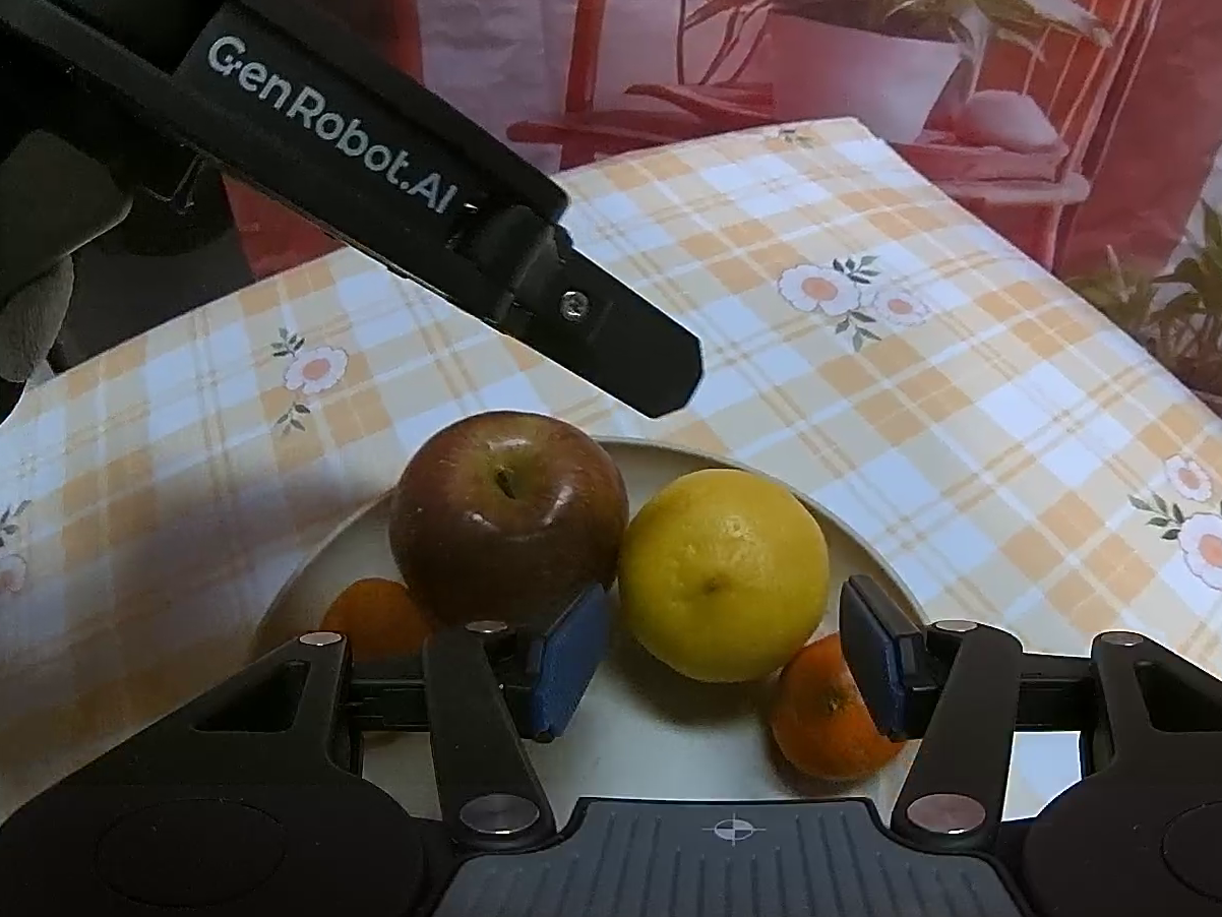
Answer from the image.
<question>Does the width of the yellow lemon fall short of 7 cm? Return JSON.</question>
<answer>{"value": true}</answer>
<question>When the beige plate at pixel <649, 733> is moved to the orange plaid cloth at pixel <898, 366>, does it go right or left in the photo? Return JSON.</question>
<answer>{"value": "right"}</answer>
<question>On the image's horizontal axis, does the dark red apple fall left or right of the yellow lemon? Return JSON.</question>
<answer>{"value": "left"}</answer>
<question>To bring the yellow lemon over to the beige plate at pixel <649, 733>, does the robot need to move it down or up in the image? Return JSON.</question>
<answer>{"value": "down"}</answer>
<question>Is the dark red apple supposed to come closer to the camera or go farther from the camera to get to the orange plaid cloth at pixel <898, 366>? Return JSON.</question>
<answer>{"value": "farther"}</answer>
